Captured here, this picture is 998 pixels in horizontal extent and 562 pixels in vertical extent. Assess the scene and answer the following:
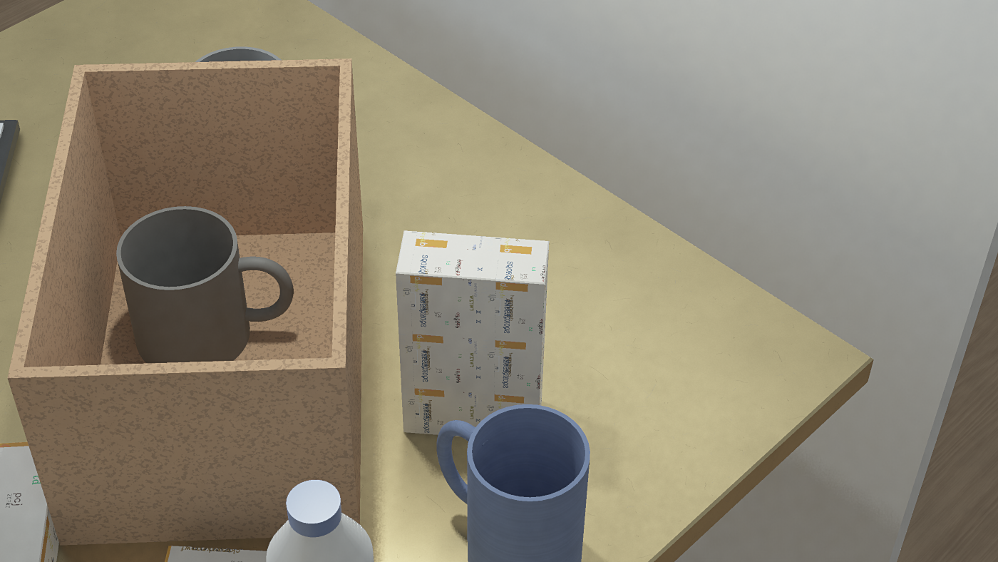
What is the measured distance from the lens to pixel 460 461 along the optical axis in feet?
3.702

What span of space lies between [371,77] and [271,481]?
50.0 centimetres

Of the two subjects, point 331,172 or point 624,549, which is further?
point 331,172

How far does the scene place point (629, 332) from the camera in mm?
1216

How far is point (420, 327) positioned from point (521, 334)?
67 millimetres

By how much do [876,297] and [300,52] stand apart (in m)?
0.553

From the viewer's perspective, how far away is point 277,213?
1266mm

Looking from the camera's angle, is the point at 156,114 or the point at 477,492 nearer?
the point at 477,492

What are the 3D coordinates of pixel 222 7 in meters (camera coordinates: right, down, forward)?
(-0.258, -0.255, 1.499)

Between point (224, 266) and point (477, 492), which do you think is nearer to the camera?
point (477, 492)

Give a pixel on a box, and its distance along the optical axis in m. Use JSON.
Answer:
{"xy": [469, 326], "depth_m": 1.059}

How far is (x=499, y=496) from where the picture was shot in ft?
3.176

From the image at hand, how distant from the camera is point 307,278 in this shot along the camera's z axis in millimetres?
1248

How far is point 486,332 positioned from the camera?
106.2 centimetres

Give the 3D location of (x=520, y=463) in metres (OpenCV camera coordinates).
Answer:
(0.014, 0.120, 1.055)

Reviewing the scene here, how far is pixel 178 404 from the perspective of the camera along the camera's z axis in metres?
0.979

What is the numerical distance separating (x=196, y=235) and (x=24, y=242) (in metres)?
0.178

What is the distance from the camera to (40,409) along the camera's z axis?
3.200 feet
